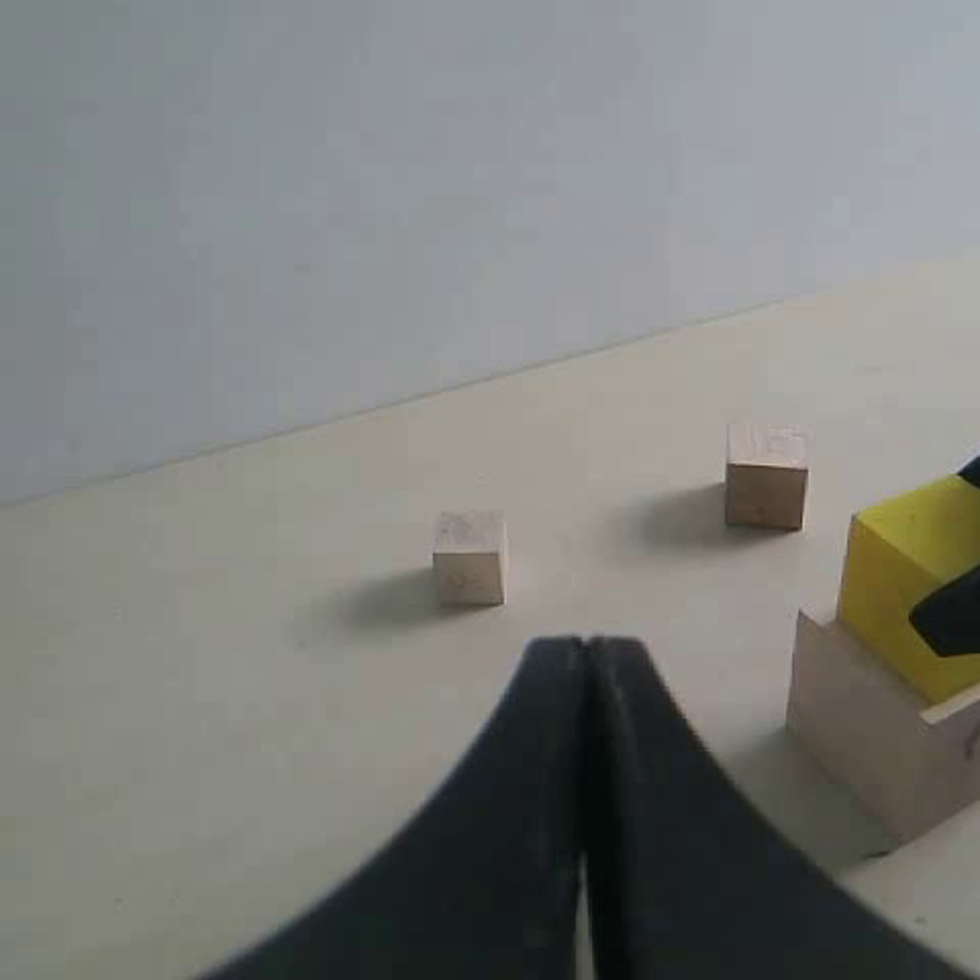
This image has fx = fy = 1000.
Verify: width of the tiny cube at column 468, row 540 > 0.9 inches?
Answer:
yep
